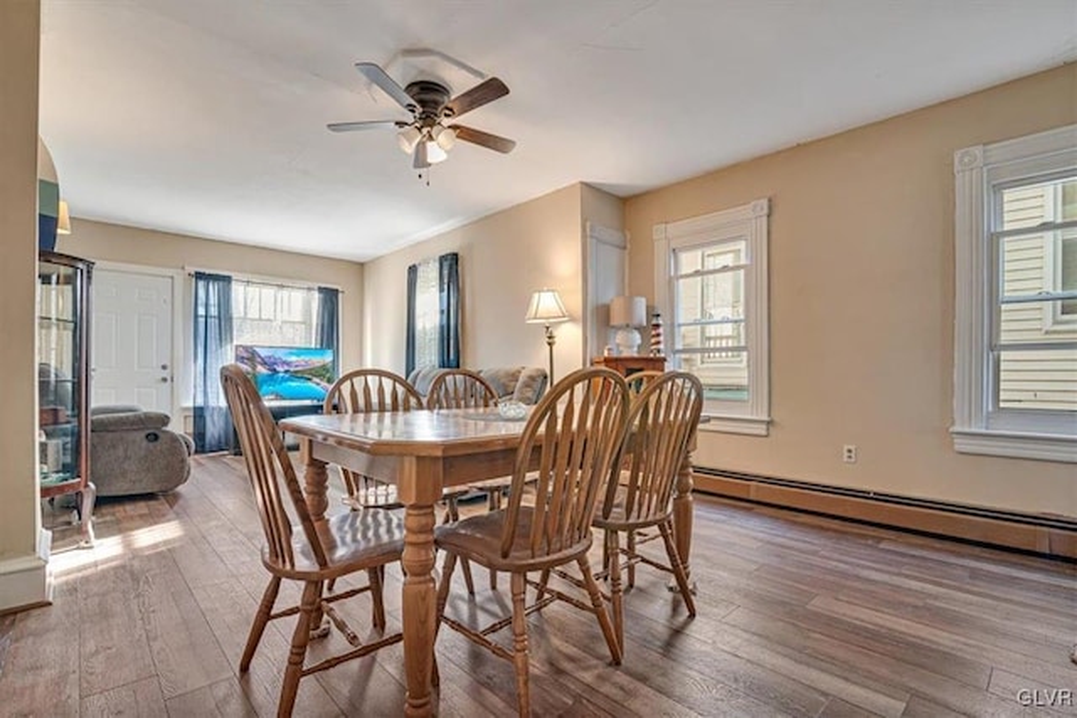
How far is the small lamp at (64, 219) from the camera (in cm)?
356.5
